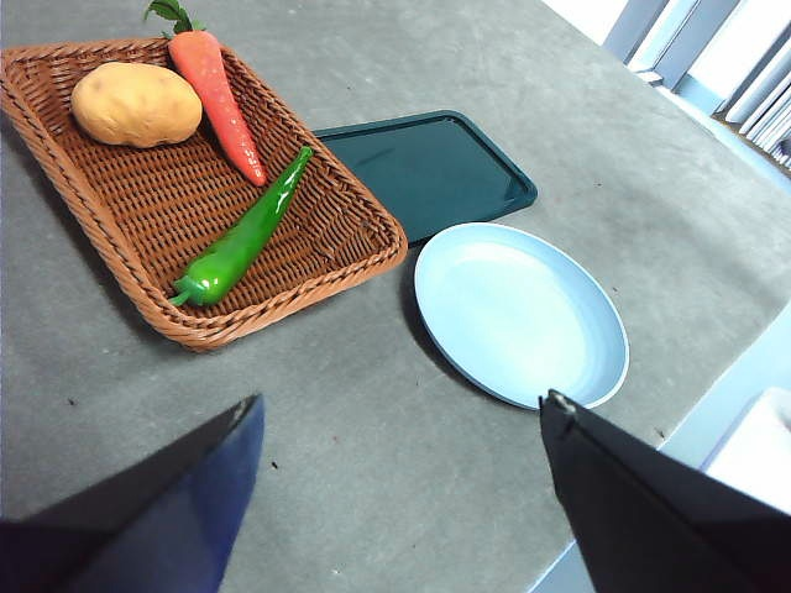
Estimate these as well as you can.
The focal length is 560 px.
The blue plate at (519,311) — how far ahead of the fingertips along the approach axis? Use a full sentence. In the gripper's forward direction, the gap from the tips to the blue plate measures 35.7 cm.
Identify whether the end effector should move up or down in the wrist image to point at the carrot. Use a full sentence. As shown by the wrist cam, the gripper reaches the carrot in aim by moving up.
teleop check: sideways distance from claw to the yellow-orange fruit? Use a full sentence. The left-right offset of the yellow-orange fruit with respect to the end effector is 20.0 cm left.
Report fingertip-to-green pepper range. Use a full sentence. The gap between the jaw tips and the green pepper is about 29.9 cm.
how far in front of the tool tip is the carrot, along the approach
Use a full sentence. Moving straight along its axis, the tool tip reaches the level of the carrot after 37.9 cm.
